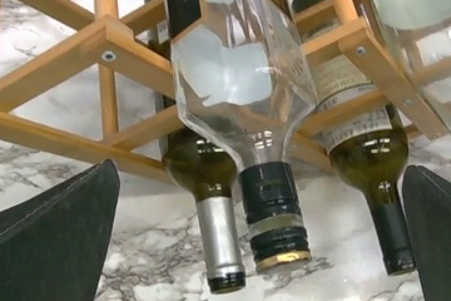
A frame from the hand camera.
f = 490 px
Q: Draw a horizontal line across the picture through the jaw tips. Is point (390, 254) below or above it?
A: below
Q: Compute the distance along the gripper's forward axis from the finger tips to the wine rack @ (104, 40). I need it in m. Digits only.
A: 0.109
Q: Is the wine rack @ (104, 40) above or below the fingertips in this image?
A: above
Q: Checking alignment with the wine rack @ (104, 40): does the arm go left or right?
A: left
